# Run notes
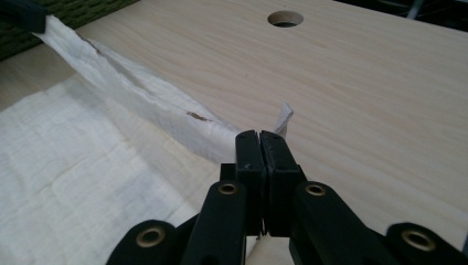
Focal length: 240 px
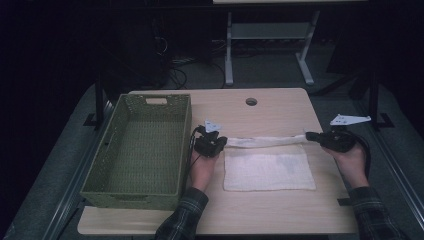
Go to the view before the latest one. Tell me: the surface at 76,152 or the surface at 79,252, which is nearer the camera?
surface at 79,252
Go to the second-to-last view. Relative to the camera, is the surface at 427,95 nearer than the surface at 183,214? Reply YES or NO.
NO
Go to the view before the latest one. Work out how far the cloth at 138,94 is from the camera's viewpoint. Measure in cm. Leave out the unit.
19.2
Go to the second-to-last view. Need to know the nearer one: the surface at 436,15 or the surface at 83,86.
surface at 83,86
